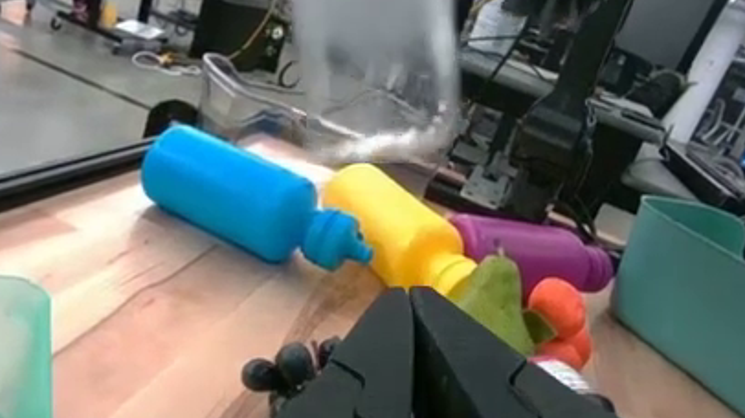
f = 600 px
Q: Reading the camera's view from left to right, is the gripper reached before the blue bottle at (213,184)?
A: No.
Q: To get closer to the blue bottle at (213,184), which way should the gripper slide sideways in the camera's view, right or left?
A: Left.
